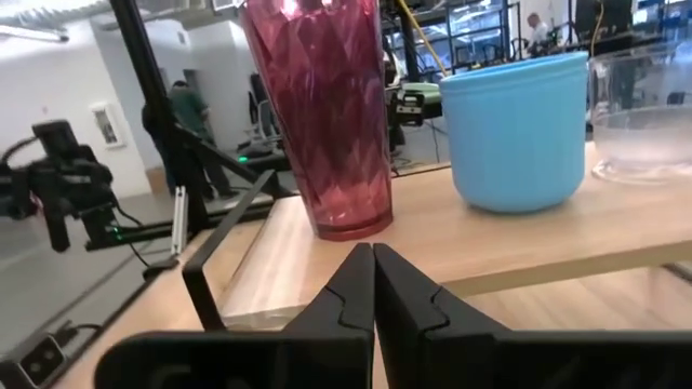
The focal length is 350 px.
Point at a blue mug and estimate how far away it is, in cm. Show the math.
Location: (515, 103)
Edge pixels: (512, 63), (533, 210)
Size in the image = √((533 − 512)² + (210 − 63)²) = 148 px
Physical size ≈ 9.0 cm
Distance from the camera = focal length × physical size / size in the image = 350 × 9.0 / 148 = 21.3 cm
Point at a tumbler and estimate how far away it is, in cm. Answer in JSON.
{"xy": [314, 38], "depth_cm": 19.8}
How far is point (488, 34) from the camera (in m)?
4.073
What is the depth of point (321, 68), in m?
0.205
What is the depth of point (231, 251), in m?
0.253
